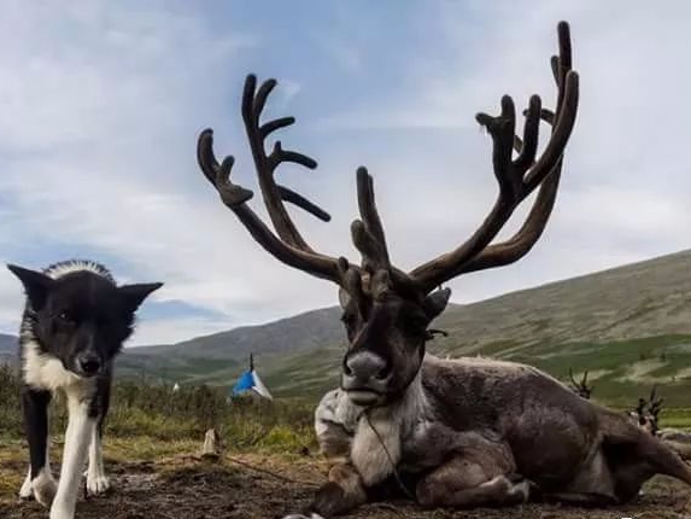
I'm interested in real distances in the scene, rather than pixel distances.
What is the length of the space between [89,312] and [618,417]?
15.6 feet

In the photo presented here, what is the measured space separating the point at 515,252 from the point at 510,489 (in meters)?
2.28

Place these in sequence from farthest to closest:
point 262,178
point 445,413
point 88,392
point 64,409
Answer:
point 64,409 → point 262,178 → point 445,413 → point 88,392

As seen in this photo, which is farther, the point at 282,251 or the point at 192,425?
the point at 192,425

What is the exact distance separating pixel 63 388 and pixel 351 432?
285 cm

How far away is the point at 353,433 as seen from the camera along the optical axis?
8484 millimetres

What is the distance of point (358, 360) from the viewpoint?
692 centimetres

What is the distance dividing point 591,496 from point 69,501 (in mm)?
4271

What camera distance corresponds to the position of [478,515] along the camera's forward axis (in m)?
6.95

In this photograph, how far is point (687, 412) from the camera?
66505 mm

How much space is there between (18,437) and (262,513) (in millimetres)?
5377

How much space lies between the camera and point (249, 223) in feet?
29.2

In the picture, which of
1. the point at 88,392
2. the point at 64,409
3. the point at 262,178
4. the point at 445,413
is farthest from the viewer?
the point at 64,409

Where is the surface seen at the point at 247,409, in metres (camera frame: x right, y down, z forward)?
(-1.70, 2.61, 16.76)

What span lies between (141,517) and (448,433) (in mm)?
2469

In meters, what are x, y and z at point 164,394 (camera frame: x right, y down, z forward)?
(-3.00, 2.23, 15.99)

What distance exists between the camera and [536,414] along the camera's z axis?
818 centimetres

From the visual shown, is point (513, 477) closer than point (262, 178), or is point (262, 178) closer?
point (513, 477)

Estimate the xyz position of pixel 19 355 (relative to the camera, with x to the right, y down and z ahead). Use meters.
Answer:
(-2.58, 0.76, 7.66)

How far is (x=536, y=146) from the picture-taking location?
7871 mm

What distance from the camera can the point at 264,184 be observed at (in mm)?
9863

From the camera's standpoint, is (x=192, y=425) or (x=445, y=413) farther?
(x=192, y=425)

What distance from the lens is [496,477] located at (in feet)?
24.4
